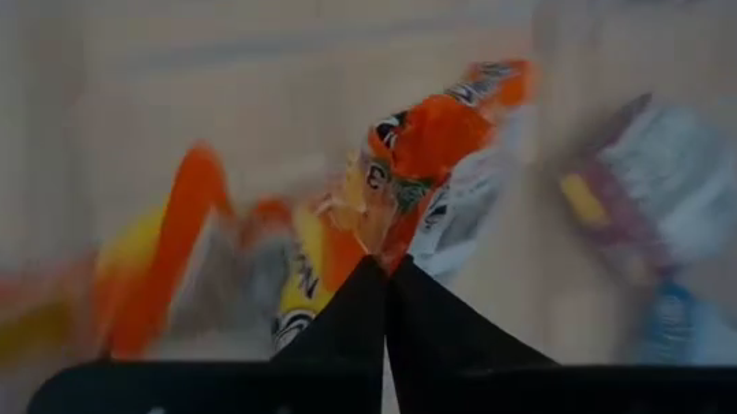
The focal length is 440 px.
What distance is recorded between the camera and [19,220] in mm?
189

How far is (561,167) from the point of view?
26.9cm

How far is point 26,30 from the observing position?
194 millimetres

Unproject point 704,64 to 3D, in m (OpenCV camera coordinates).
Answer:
(0.234, -0.099, 0.315)

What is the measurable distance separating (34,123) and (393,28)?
7.27 inches

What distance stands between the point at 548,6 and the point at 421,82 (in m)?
0.103

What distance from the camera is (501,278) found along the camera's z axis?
0.258 meters

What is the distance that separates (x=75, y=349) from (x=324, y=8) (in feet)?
0.639

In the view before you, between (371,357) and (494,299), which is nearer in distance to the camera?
(371,357)

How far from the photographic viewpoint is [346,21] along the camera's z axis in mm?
238

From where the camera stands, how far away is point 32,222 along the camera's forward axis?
191 mm

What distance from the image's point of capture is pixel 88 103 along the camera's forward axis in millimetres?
200

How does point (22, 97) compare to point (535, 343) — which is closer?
point (22, 97)

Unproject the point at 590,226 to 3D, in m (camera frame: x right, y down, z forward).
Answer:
(0.128, 0.011, 0.261)

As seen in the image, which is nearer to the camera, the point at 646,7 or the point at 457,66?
the point at 457,66

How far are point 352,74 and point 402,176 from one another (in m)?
0.147

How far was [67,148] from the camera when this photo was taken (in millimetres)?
196
